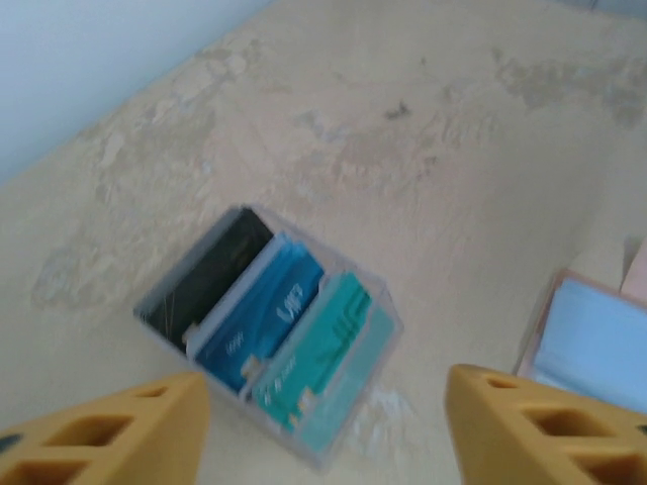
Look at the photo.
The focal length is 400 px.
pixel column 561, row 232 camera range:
30.9cm.
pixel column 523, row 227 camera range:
31.4cm.
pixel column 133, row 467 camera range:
6.1cm.
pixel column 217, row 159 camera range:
37.8cm.
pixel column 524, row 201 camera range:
32.9cm.
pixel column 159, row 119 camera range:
41.8cm.
